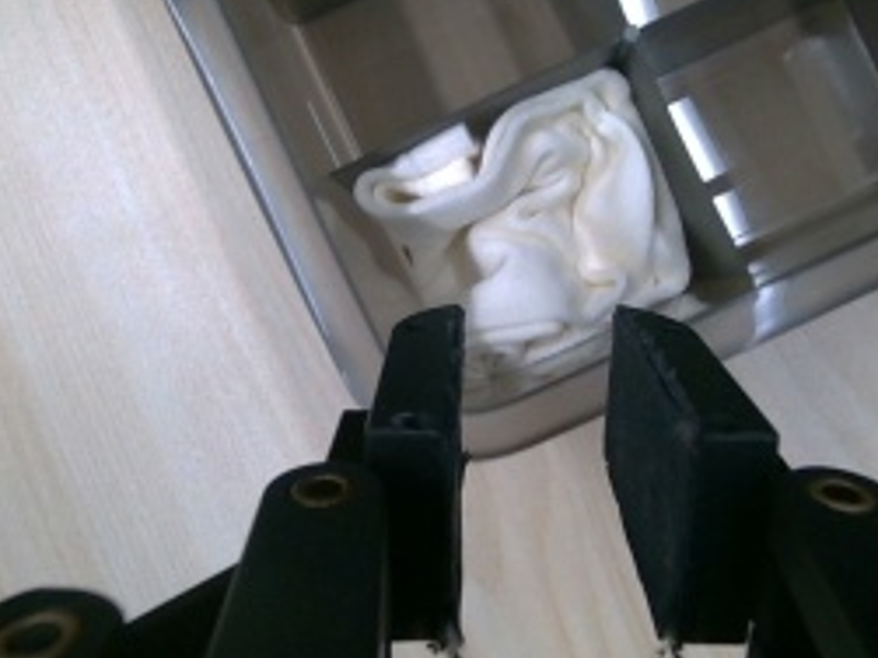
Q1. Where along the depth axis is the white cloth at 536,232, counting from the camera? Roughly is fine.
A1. about 18 cm

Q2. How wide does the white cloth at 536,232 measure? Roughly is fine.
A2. about 6 cm

